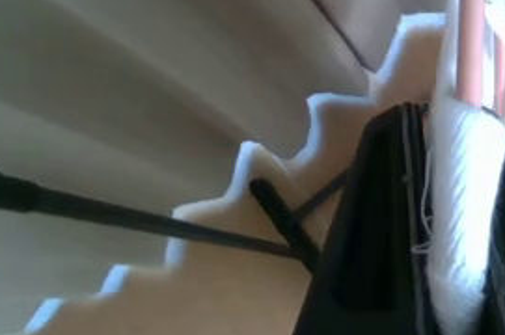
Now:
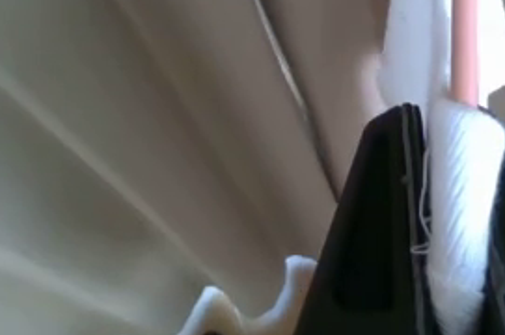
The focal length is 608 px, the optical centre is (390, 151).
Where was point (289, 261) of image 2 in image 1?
[312, 100]
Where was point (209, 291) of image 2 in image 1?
[247, 145]
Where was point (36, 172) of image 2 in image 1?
[17, 26]
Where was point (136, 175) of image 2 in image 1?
[111, 12]
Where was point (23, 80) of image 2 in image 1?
out of view
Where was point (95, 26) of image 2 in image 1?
out of view
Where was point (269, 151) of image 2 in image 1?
out of view
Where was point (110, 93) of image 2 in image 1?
out of view
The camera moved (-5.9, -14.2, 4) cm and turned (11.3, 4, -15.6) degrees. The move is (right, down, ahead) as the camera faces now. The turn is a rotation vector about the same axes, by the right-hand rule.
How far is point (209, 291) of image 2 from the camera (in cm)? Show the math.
Match in image 1: (247, 145)
Lens distortion: small
Corrected for the turn = (247, 145) rotated by (-11.3, -4, 15.6) degrees = (190, 220)
Parallax in y = 220 - 291 = -71 px
Pixels from centre = 220 - 151 = 69 px
Depth = (focal length · move down - pixels from centre · move ahead) / parallax = (608 · (-14.2) - 69 · 4) / (-71) = (-8633.6 - 276) / (-71) = -8909.6 / (-71) = 125.5 cm
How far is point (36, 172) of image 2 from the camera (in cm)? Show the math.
Match in image 1: (17, 26)
Lens distortion: too large to triangulate
Depth ≈ 61.6 cm
